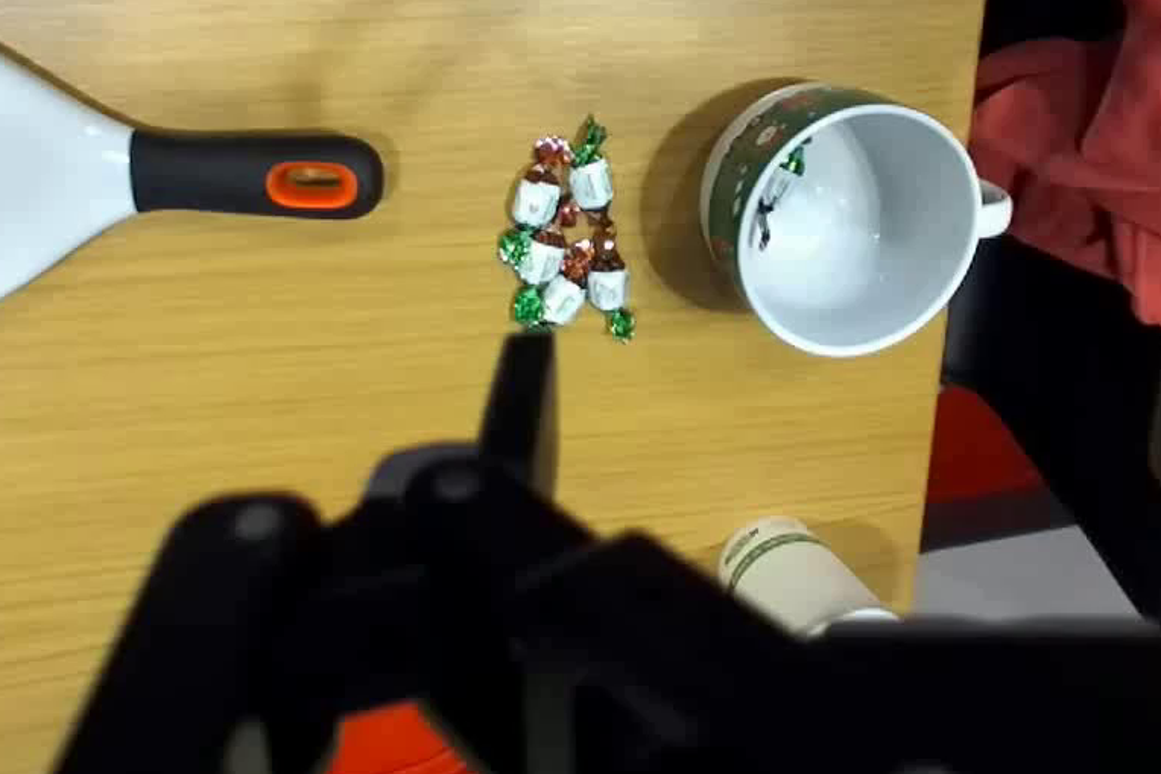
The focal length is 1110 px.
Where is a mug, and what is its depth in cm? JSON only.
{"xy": [850, 207], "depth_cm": 58.4}
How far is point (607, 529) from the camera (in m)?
0.622
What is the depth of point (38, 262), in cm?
46.8
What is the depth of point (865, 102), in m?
0.486
